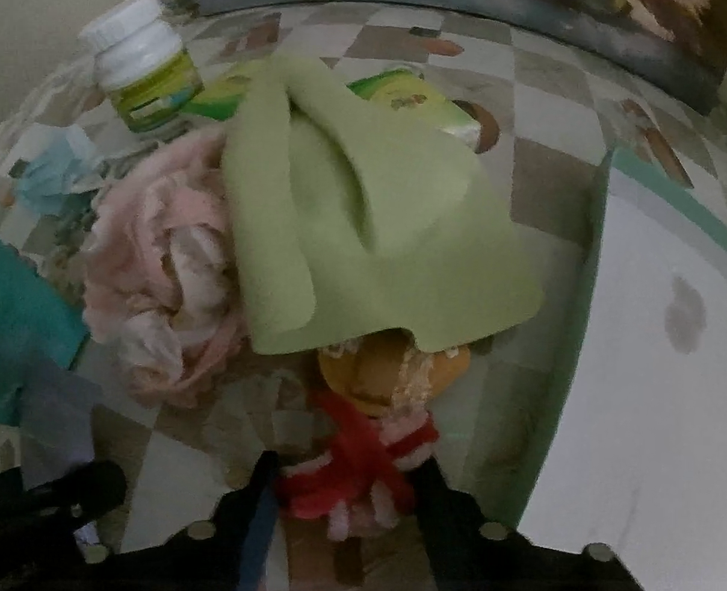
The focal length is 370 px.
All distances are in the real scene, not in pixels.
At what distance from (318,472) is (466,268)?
0.084m

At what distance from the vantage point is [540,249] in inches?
6.12

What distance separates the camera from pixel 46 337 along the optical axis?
127 mm

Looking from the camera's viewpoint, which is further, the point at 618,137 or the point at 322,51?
the point at 322,51

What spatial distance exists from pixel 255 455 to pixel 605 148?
0.258 m

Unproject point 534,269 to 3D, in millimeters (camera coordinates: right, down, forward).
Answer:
(75, -14, 151)

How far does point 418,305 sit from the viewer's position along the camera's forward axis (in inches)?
4.70

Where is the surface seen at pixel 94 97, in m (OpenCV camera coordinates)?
(-0.265, -0.223, 0.267)

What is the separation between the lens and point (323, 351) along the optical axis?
0.411ft

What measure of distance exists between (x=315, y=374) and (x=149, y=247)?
0.077 meters

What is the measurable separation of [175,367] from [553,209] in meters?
0.179

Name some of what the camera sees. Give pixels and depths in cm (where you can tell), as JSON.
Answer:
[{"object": "white tray", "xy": [698, 422]}, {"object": "pink cloth", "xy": [156, 277], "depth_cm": 10.5}, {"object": "small knitted doll", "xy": [355, 476], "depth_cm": 9.9}]

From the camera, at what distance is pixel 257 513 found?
0.078 metres

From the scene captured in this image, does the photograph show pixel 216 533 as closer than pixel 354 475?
Yes

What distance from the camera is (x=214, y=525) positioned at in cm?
7.1

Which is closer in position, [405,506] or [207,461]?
[405,506]

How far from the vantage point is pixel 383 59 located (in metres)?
0.232

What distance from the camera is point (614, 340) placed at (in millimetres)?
132
